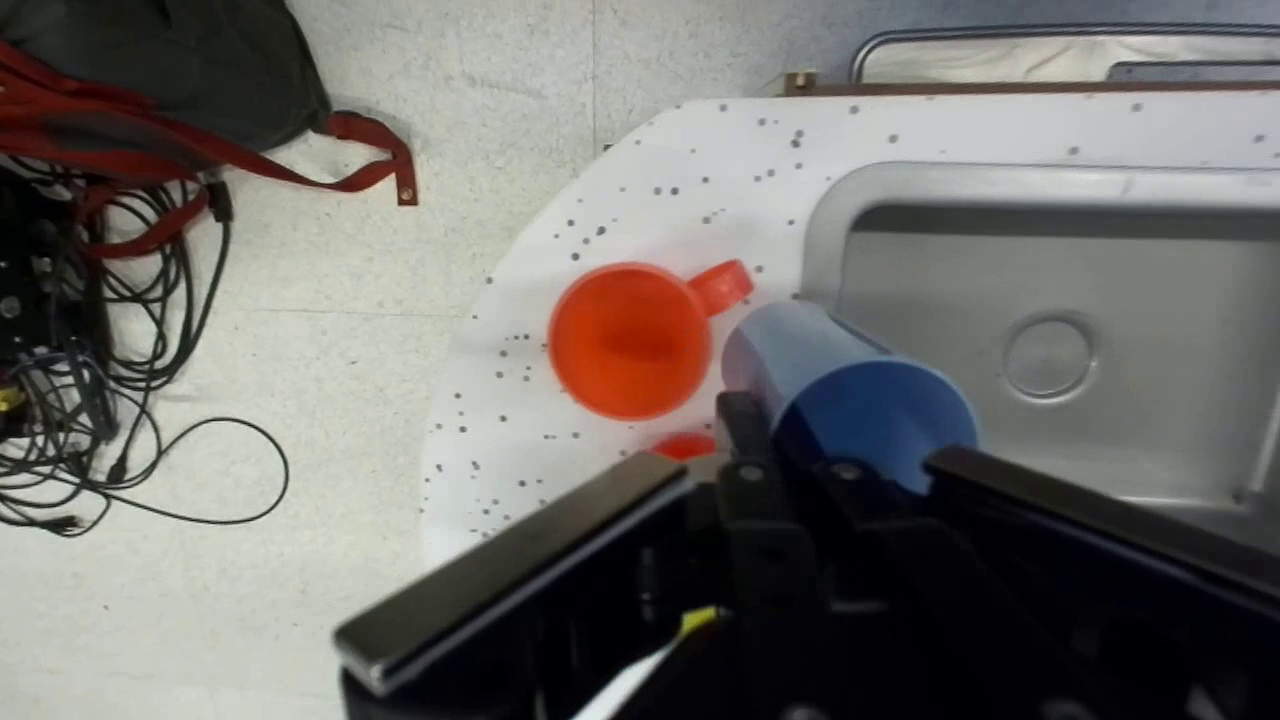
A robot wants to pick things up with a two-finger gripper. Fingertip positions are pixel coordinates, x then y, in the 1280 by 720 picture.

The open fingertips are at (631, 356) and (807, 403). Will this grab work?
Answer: No

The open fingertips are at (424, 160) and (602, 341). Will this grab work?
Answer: No

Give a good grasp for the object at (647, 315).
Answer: [[538, 276], [740, 368]]

